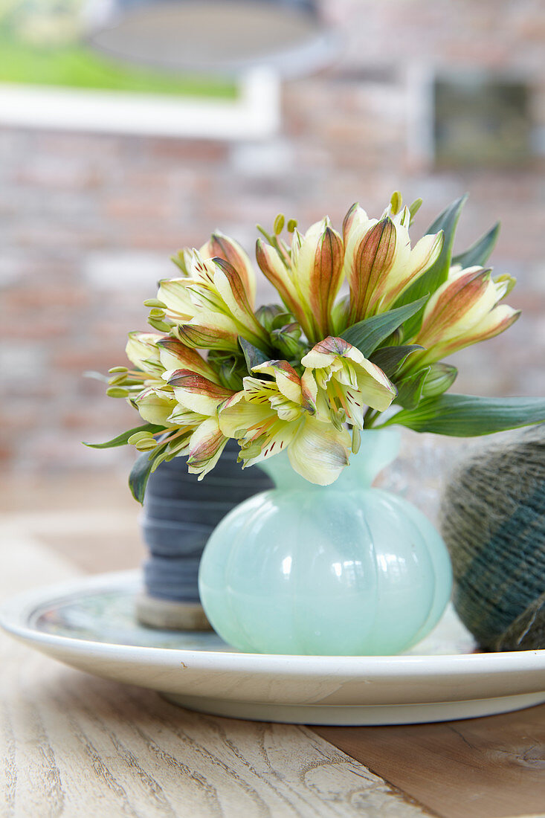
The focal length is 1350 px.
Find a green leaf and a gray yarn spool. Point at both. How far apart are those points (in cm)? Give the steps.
Green leaf: at (438, 267), depth: about 58.9 cm
Gray yarn spool: at (500, 541), depth: about 59.3 cm
Gap in the image plane: about 12.3 cm
Depth gap = 59.3 - 58.9 = 0.4 cm
Straight-line distance = sqrt(gap in the image plane^2 + depth gap^2) = sqrt(12.3^2 + 0.4^2) = 12.3 cm
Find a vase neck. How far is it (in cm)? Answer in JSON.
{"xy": [351, 475], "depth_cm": 60.0}
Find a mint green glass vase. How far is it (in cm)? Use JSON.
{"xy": [326, 564], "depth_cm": 56.9}
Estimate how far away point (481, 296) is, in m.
0.581
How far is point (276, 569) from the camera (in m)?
0.574
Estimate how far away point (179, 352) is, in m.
0.561
